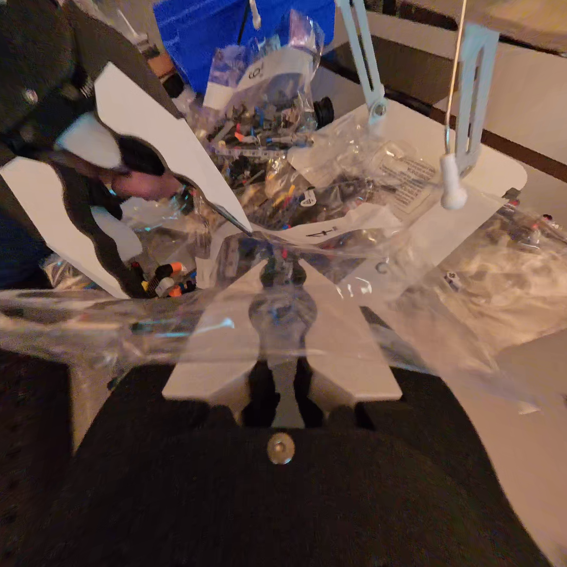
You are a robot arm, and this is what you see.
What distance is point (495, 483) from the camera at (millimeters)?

48 mm or so.

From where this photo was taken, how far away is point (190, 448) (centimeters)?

Somewhere near 4.9 cm.

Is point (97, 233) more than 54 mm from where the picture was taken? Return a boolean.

True

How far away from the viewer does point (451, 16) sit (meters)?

About 0.113 m from the camera.

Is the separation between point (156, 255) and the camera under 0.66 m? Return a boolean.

True

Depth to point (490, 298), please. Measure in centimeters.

Depth: 18.1 cm.

